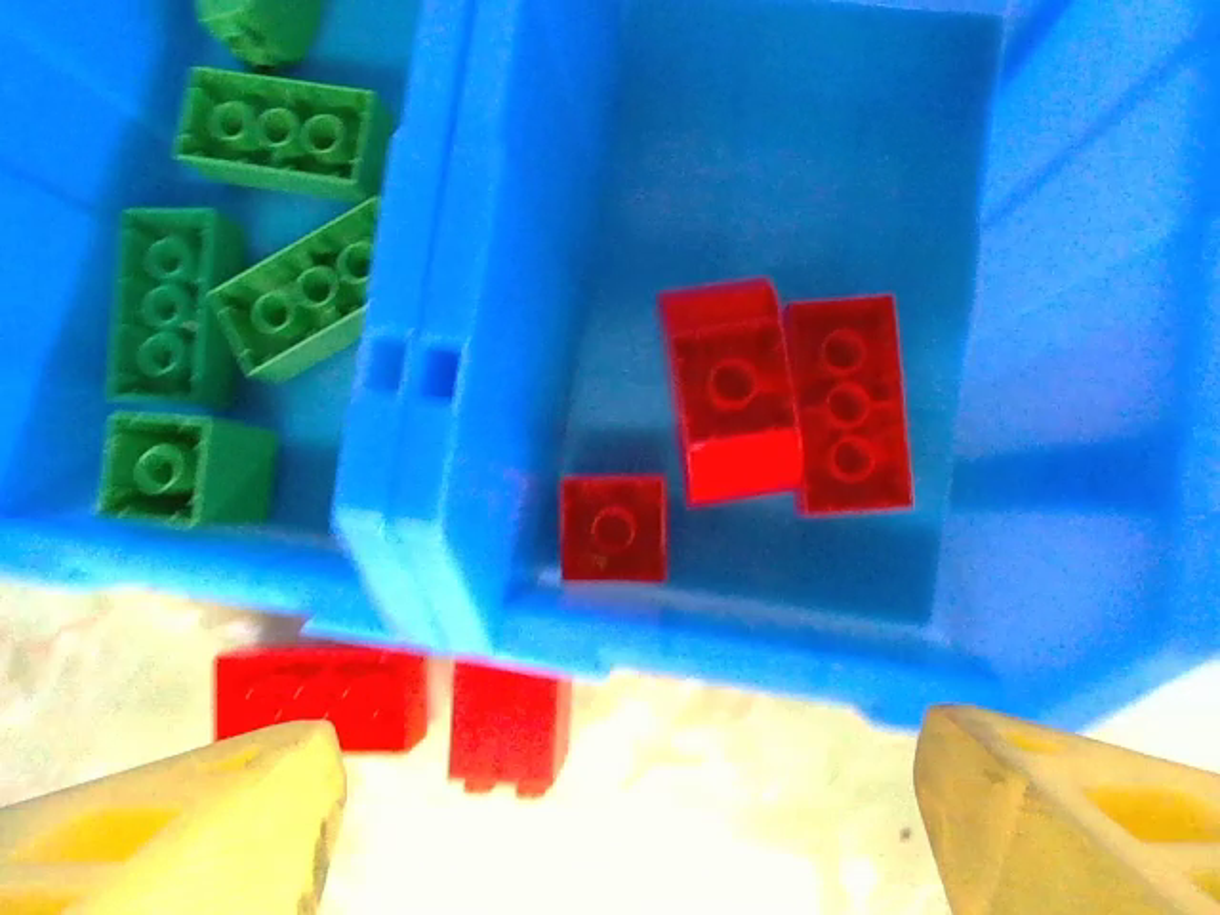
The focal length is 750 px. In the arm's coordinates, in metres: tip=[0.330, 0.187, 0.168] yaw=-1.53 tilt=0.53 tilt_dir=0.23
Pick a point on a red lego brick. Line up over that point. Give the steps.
Red lego brick: at (731, 376)
Going straight down, the gripper lands at: (669, 634)
Gap right in the picture ≈ 0.018 m
Gap up in the picture ≈ 0.068 m
Picture right, in the arm's axes = (cos(yaw), sin(yaw)) = (cos(-1.53), sin(-1.53)) = (0.041, -0.999)
Picture up, in the arm's axes = (-sin(yaw), cos(yaw)) = (0.999, 0.041)
Move = gap right × picture right + gap up × picture up = 0.018 × (0.041, -0.999) + 0.068 × (0.999, 0.041) = (0.069, -0.015) m
New position = tip + move = (0.330, 0.187) + (0.069, -0.015) = (0.399, 0.172) m
Distance to move = √(0.069² + (-0.015)²) = 0.071 m
Lined up already (within 0.02 m)? 0.071 ≥ 0.02, so no
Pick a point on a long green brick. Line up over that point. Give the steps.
Long green brick: at (252, 132)
Going straight down, the gripper lands at: (669, 634)
Gap right in the picture ≈ -0.135 m
Gap up in the picture ≈ 0.161 m
Picture right, in the arm's axes = (cos(yaw), sin(yaw)) = (cos(-1.53), sin(-1.53)) = (0.041, -0.999)
Picture up, in the arm's axes = (-sin(yaw), cos(yaw)) = (0.999, 0.041)
Move = gap right × picture right + gap up × picture up = -0.135 × (0.041, -0.999) + 0.161 × (0.999, 0.041) = (0.155, 0.141) m
New position = tip + move = (0.330, 0.187) + (0.155, 0.141) = (0.485, 0.328) m
Distance to move = √(0.155² + 0.141²) = 0.210 m
Lined up already (within 0.02 m)? 0.210 ≥ 0.02, so no
